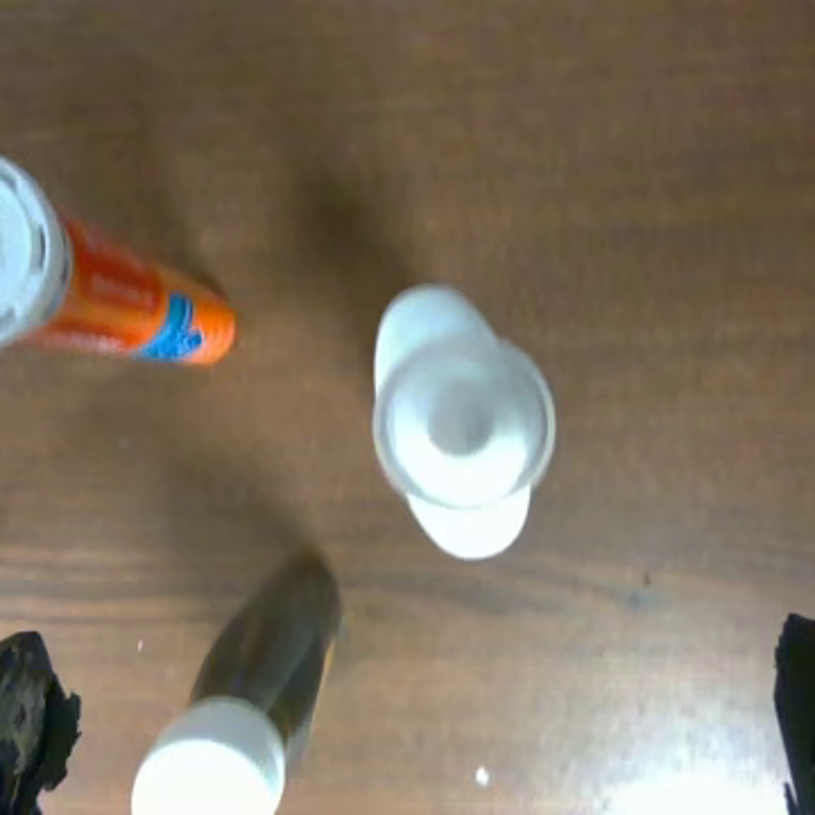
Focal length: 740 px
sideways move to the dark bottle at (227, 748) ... 3 centimeters left
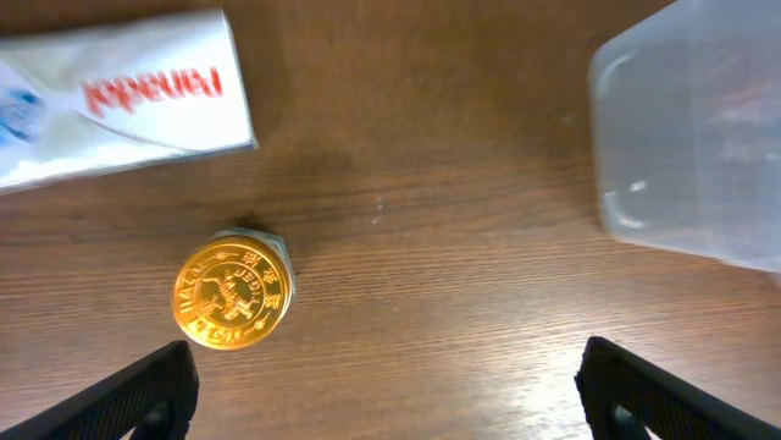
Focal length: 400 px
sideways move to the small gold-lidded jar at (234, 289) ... 5 centimeters left
